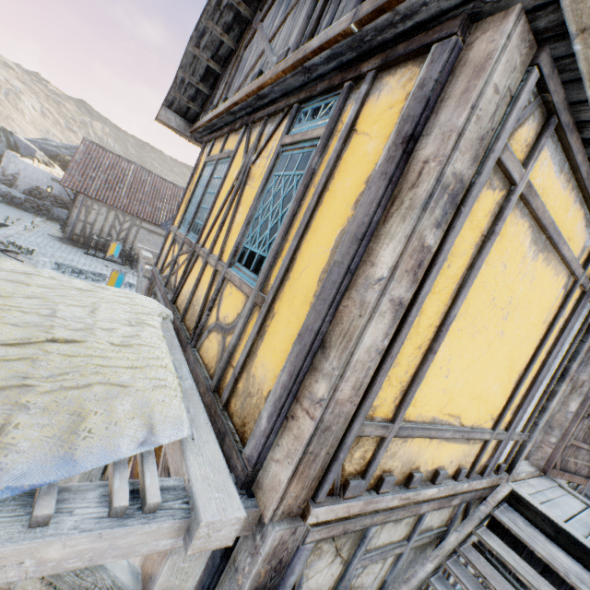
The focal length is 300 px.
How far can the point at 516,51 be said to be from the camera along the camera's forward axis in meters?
1.47

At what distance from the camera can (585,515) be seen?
3666 millimetres

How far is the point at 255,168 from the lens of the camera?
3355 mm

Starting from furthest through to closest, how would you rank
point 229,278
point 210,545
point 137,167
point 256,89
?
1. point 137,167
2. point 256,89
3. point 229,278
4. point 210,545

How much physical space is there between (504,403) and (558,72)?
9.03 feet

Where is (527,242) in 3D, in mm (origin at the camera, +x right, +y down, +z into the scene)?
(1697, -380, 2150)

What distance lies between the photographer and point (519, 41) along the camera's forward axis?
1460 mm

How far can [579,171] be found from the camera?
82.7 inches

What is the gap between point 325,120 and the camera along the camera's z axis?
2428 millimetres

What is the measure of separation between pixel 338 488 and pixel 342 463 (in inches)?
10.7

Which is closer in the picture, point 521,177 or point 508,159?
point 508,159

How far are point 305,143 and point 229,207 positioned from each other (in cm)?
137

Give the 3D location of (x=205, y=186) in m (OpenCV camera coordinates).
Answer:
(-1.46, -1.76, 4.80)

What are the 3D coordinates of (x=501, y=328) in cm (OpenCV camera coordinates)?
(166, 27, 238)

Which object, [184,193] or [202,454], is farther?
[184,193]

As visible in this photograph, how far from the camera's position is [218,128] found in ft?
16.5

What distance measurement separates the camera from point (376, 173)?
171 centimetres

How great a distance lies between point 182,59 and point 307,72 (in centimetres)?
390

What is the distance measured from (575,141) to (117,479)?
3.36m

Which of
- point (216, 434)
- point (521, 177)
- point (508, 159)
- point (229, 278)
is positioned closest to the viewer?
point (508, 159)

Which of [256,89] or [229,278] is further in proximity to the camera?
[256,89]

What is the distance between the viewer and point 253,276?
2.61 m

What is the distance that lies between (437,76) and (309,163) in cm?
107
